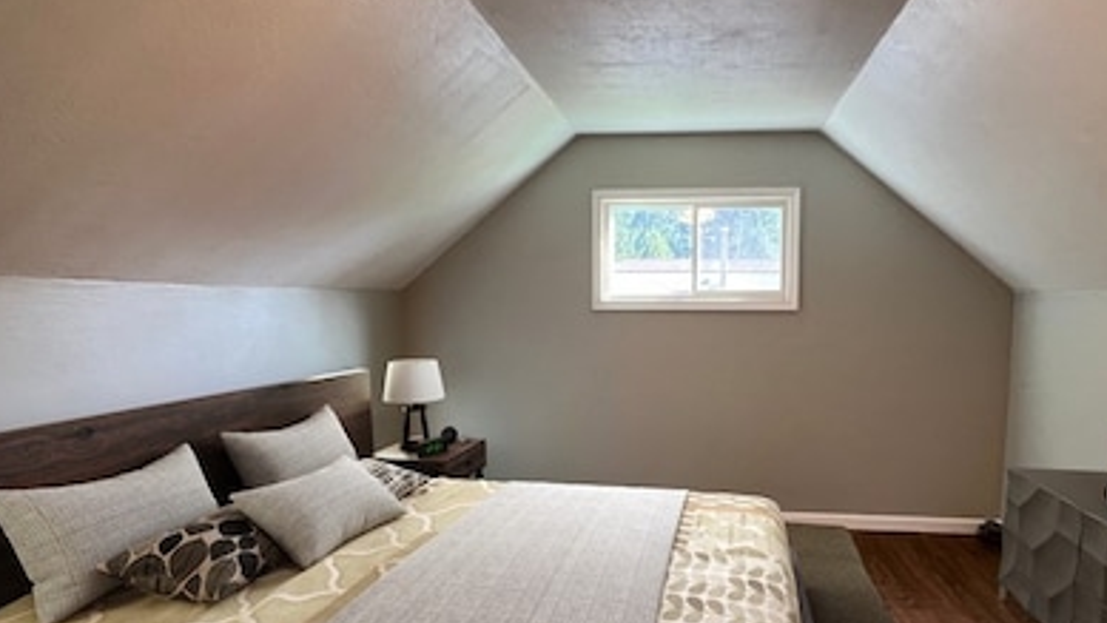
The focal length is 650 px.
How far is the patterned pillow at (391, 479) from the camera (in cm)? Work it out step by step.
Edges: (359, 462), (425, 487)
Real size ≈ 31.5 cm
Size in pixels = sqrt((425 - 359)^2 + (487 - 462)^2) = 71 px
Depth = focal length * real size / size in pixels = 650 * 31.5 / 71 = 288.4 cm
